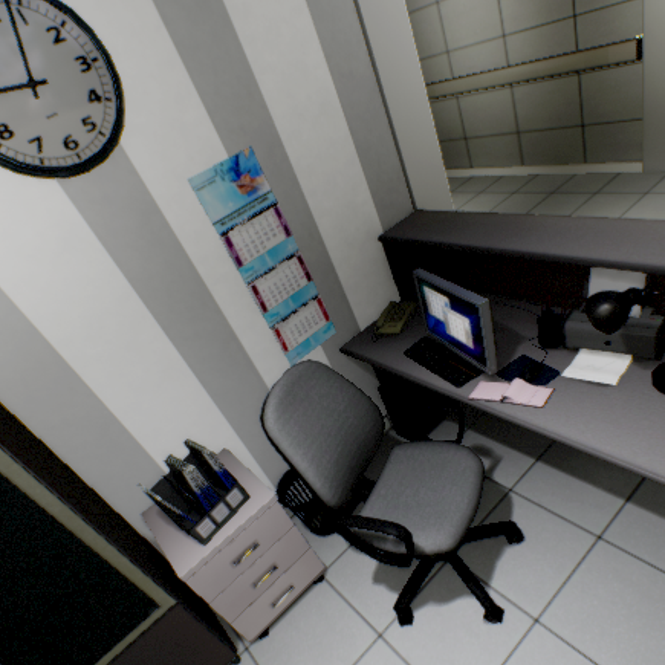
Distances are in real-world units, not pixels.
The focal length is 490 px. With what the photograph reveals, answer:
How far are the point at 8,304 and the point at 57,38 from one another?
94cm

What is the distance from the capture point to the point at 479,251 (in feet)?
7.39

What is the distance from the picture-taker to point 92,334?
215 cm

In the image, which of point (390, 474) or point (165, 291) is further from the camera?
point (165, 291)

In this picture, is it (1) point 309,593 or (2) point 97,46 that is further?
(1) point 309,593

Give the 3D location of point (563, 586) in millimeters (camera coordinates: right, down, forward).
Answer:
(1026, 1125, 1965)

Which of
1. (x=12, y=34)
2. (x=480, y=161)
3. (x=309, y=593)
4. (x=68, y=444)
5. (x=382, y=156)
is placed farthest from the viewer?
(x=480, y=161)

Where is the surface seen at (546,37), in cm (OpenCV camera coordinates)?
(218, -291, 515)

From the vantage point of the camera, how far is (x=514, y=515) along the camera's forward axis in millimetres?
2345

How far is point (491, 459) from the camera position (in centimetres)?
271

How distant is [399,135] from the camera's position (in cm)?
281

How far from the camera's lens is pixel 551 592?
6.45 feet

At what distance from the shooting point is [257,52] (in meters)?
2.33

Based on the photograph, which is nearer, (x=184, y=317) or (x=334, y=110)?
(x=184, y=317)

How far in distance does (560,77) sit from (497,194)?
1275mm

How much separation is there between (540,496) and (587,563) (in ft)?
1.39

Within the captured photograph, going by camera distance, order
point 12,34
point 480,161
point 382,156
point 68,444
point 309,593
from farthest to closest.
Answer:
point 480,161
point 382,156
point 309,593
point 68,444
point 12,34

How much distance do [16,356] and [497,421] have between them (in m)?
2.48

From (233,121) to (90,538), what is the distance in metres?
1.80

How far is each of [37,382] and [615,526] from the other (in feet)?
8.54

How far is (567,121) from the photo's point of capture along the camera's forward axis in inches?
213

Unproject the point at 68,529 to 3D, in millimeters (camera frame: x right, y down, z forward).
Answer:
(-903, 689, 1692)

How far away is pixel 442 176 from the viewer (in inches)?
120
